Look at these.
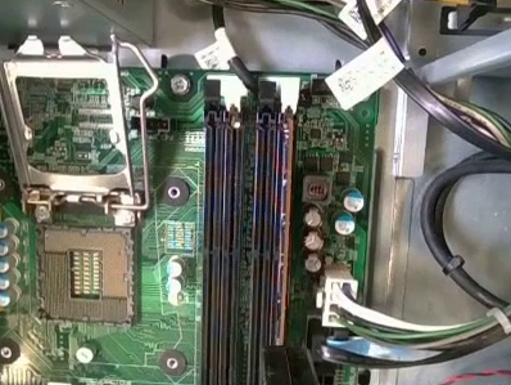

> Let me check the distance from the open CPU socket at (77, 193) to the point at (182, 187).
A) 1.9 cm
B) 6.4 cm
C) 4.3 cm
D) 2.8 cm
C)
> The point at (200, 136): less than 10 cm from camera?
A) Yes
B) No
B)
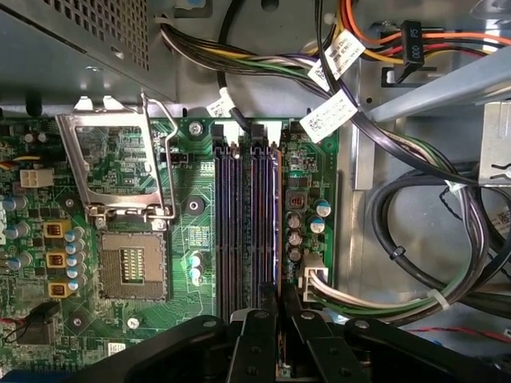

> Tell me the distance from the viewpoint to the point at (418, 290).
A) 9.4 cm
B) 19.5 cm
B)
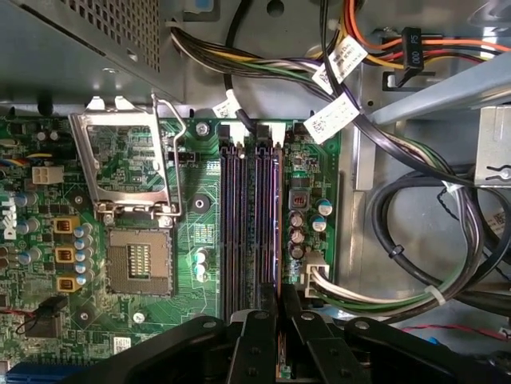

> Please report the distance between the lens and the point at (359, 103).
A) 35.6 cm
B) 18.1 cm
B)
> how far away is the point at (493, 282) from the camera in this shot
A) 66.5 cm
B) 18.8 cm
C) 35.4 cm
B)
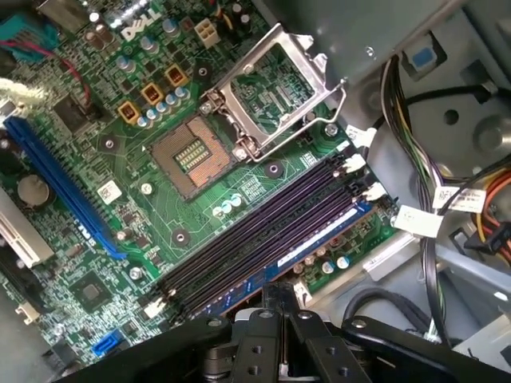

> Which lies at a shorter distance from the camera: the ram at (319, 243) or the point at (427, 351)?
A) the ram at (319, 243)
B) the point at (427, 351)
B)
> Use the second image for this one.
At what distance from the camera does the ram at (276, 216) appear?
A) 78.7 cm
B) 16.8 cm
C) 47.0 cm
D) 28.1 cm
B)
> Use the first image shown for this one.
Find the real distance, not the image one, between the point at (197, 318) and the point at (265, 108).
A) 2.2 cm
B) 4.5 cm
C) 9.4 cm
C)
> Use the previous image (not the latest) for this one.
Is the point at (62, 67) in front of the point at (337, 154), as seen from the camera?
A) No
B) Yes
B)
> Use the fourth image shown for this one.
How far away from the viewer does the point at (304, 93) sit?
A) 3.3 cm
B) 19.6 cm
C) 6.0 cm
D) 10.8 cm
B)
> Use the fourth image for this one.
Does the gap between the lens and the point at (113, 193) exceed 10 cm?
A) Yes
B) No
A)
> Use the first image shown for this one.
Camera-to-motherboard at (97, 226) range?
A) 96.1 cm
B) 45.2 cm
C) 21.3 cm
C)
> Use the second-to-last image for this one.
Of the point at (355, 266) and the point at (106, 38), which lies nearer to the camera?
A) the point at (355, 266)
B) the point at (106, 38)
B)
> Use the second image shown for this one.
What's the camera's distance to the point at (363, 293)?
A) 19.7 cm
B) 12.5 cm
A)
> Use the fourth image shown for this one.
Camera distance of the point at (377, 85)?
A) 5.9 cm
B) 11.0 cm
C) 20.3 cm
C)
